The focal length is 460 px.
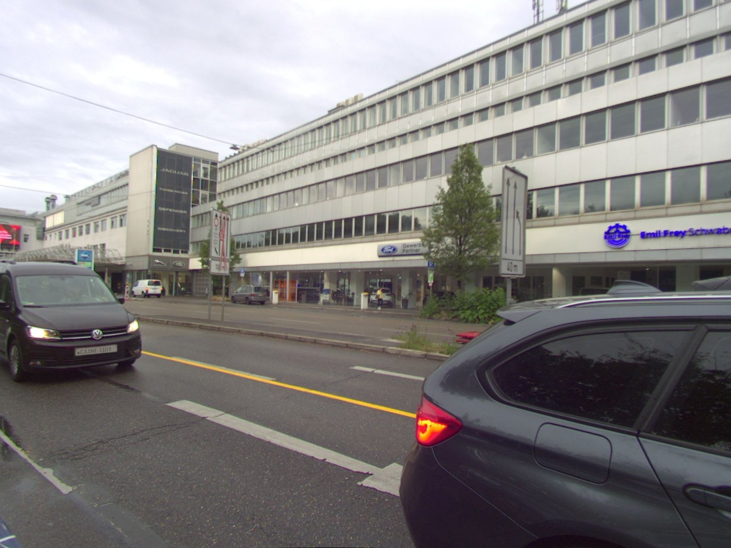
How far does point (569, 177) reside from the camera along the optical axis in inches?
980

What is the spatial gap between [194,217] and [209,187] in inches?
216

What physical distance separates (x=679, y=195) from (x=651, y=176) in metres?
3.34

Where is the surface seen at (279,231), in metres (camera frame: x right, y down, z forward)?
(-8.63, -4.20, 45.27)

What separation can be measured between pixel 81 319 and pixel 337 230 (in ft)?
121

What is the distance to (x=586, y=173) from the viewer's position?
79.6 ft

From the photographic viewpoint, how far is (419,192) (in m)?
32.1

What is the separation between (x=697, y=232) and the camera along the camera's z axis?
20882 millimetres

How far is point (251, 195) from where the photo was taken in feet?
160

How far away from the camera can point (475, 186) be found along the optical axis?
2505cm

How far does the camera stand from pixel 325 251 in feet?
128

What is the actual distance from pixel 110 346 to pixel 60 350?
0.69m

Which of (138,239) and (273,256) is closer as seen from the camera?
(273,256)

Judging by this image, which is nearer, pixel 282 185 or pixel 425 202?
pixel 425 202

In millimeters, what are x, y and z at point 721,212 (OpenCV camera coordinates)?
(14885, -2504, 20357)

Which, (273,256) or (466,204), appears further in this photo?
(273,256)

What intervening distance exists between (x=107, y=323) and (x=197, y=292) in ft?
182

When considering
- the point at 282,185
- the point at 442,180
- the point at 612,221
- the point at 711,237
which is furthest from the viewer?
the point at 282,185

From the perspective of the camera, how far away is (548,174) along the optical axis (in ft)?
84.2

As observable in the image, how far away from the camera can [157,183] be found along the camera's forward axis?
57328mm

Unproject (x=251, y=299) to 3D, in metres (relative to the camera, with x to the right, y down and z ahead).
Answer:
(-10.43, 2.24, 40.85)

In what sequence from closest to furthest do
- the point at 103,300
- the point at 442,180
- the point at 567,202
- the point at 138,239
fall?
the point at 103,300 < the point at 567,202 < the point at 442,180 < the point at 138,239

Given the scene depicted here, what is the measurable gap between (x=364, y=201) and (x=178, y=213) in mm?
34209
